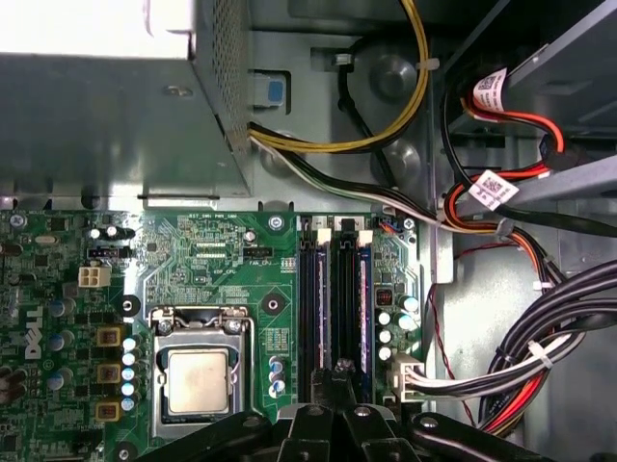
[request] How far away does the spot at (125,362) sit from the point where this was shot, in inches?
[reply] 7.4 in.
[request] the spot at (226,34) further from lens than the spot at (115,287)
[reply] No.
[request] Depth-wise, how much farther is the spot at (145,334) than the spot at (185,32), in inches?
[reply] 5.1 in.
[request] From this vantage point, how far off is the spot at (421,416), in inches?
[reply] 4.3 in.
[request] i need the depth for the spot at (552,108)
Answer in inches.
[reply] 7.2 in.
[request] Give the 3D distance separating the spot at (115,287) and the spot at (145,334). Answer in inches.
[reply] 1.1 in.
[request] how far apart the spot at (185,32) and the spot at (552,108)
Answer in inches.
[reply] 7.2 in.
